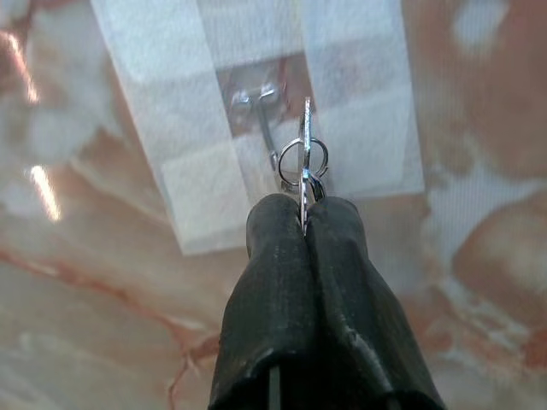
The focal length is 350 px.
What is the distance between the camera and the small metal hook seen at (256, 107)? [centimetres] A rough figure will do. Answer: 12
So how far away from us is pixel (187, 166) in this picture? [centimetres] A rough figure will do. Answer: 13
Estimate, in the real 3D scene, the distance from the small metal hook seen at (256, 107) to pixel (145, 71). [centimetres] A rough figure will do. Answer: 4
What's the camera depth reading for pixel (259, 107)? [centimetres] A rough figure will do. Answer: 12
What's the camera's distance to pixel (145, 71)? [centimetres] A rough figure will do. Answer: 12
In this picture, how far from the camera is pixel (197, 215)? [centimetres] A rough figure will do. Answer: 14
